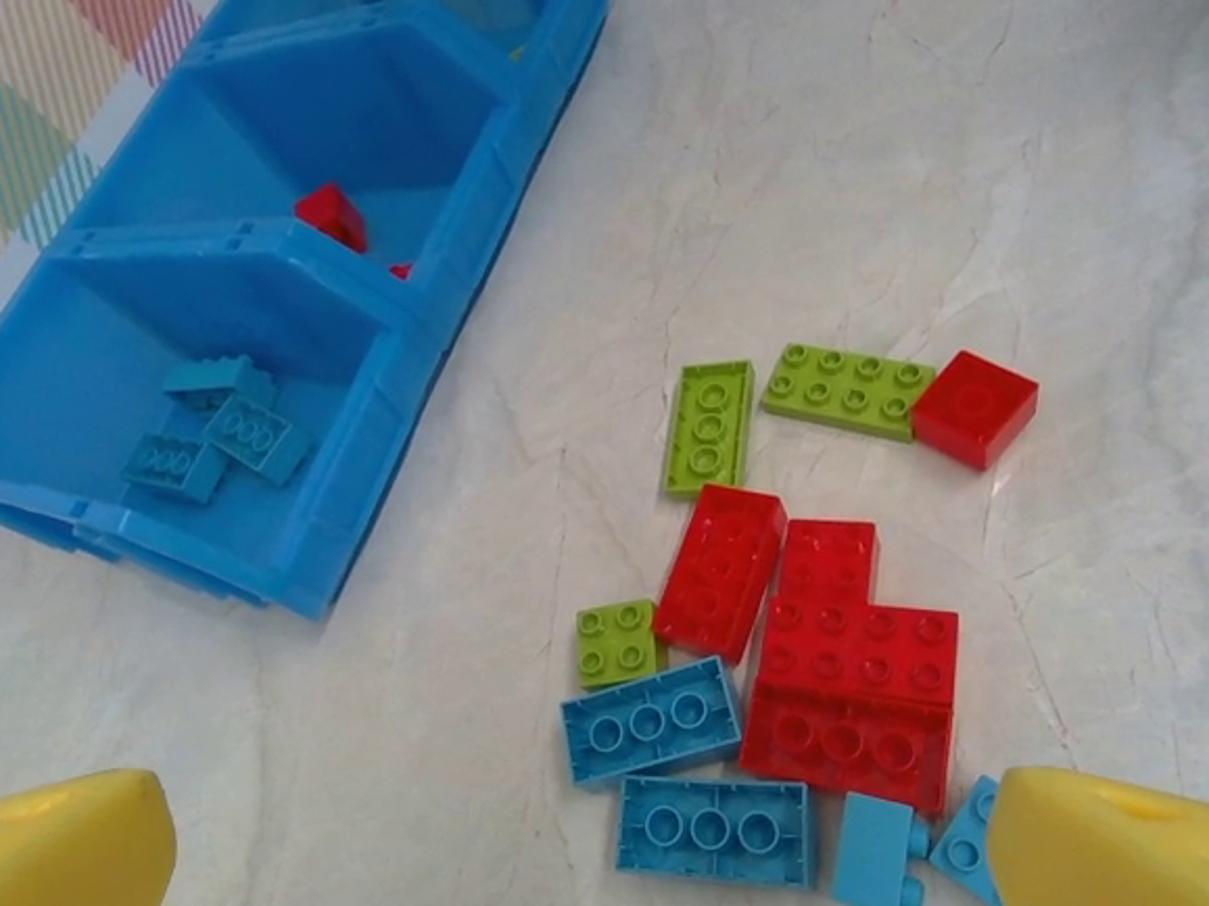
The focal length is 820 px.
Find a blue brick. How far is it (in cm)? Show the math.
Position in the image: (706, 829)
Edge pixels: (618, 827), (812, 836)
Size in the image = sqrt((812 - 618)**2 + (836 - 827)**2) = 194 px
True size ~ 6.5 cm
Distance = focal length * true size / size in the image = 820 * 6.5 / 194 = 27.5 cm
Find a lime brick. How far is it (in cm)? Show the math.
Position in the image: (832, 387)
Edge pixels: (774, 374), (913, 403)
Size in the image = sqrt((913 - 774)**2 + (403 - 374)**2) = 142 px
True size ~ 5.8 cm
Distance = focal length * true size / size in the image = 820 * 5.8 / 142 = 33.5 cm
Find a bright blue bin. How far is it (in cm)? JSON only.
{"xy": [182, 261], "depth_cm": 40.6}
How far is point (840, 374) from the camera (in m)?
0.34
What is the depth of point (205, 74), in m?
0.51
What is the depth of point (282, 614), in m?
0.42
